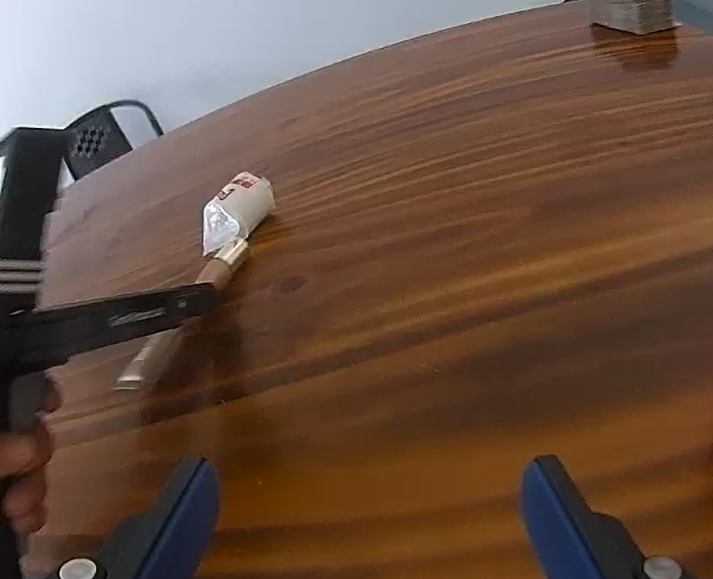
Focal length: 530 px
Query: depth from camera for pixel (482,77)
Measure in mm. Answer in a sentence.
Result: Relative to the camera, pixel (482,77) sits at a depth of 478 millimetres.
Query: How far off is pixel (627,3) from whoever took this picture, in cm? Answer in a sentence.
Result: From the lens, pixel (627,3) is about 44.8 centimetres away.
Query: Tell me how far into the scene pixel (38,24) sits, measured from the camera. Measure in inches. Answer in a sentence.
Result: Seen from the camera, pixel (38,24) lies at a depth of 66.6 inches.
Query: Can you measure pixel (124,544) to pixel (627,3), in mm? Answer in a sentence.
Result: The distance from pixel (124,544) to pixel (627,3) is 605 millimetres.
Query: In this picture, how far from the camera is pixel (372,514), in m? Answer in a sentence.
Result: The camera is separated from pixel (372,514) by 0.179 metres.
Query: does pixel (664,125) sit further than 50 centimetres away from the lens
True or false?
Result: false
